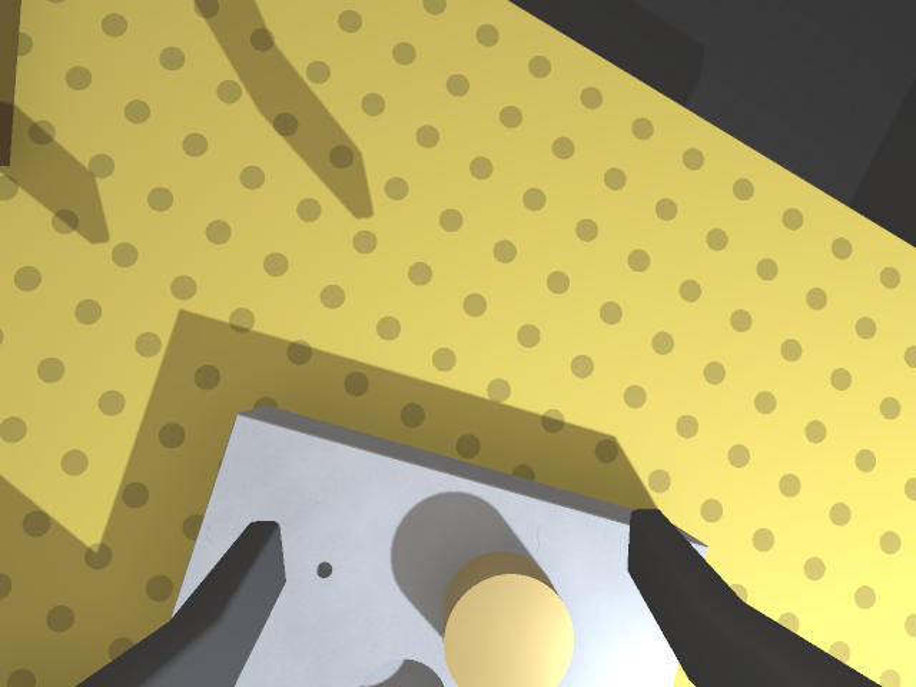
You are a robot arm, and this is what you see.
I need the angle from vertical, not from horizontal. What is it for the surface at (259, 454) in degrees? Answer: 90
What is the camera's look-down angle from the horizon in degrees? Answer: 85
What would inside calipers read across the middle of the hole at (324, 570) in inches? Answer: 0.2
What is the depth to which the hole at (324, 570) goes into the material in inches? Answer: 0.3
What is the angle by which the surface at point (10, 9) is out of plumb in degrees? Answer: 0
